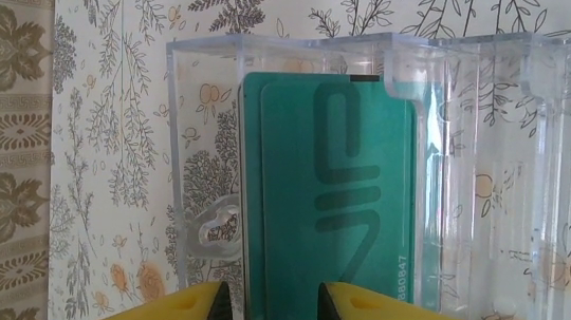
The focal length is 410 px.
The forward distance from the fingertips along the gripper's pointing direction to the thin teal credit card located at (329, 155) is 2 centimeters.
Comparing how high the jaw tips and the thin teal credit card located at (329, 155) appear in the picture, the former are lower.
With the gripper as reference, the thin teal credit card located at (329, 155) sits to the right.
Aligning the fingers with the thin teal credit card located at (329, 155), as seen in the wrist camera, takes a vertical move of 3 centimeters up.
